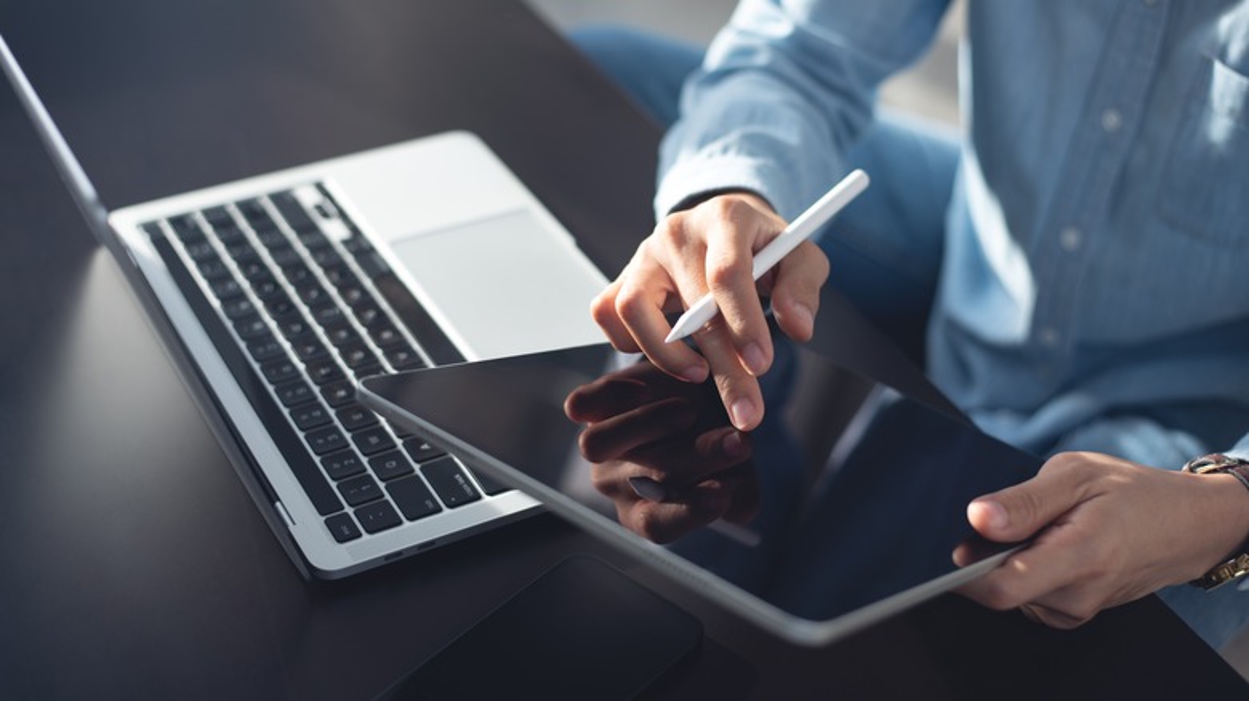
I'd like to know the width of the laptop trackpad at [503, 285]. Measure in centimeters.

10.0 cm

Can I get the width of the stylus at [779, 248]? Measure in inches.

0.4 in

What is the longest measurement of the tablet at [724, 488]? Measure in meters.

0.272 m

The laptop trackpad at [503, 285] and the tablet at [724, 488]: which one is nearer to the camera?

the tablet

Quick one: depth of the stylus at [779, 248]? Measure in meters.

0.842 m

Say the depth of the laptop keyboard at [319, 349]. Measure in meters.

0.837 m

